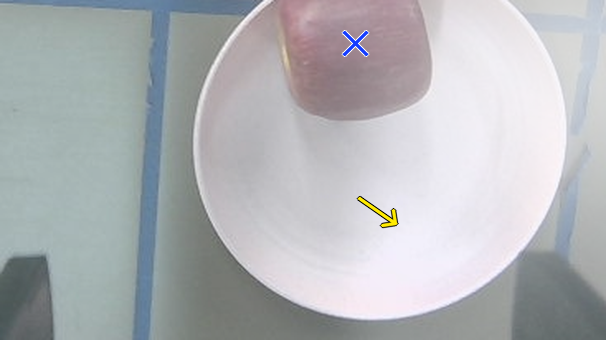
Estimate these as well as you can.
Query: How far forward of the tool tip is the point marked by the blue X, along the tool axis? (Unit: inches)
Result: 7.8 in
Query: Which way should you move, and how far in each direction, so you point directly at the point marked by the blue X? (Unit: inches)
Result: 1.7 in to the right, 0.7 in up
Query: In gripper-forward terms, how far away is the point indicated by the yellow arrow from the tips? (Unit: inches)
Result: 10.5 in
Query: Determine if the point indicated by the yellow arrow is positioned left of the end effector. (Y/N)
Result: N
